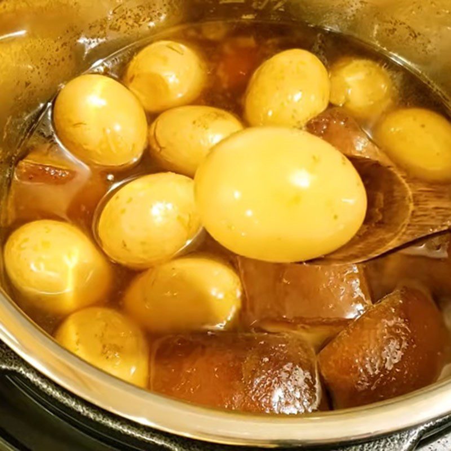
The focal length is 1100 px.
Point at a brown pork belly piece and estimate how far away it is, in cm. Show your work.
Pixel: (239, 371)
Opposite edges: (151, 363), (318, 380)
Apparent span = √((318 − 151)² + (380 − 363)²) = 168 px
Actual span ≈ 6.1 cm
Distance from the camera = focal length × actual span / apparent span = 1100 × 6.1 / 168 = 39.9 cm
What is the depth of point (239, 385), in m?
0.394
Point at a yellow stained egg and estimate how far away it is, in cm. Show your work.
Pixel: (279, 194)
Opposite edges: (194, 182), (365, 208)
Apparent span = √((365 − 194)² + (208 − 182)²) = 173 px
Actual span ≈ 5.9 cm
Distance from the camera = focal length × actual span / apparent span = 1100 × 5.9 / 173 = 37.5 cm
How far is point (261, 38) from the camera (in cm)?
53.2
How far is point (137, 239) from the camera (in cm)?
41.8
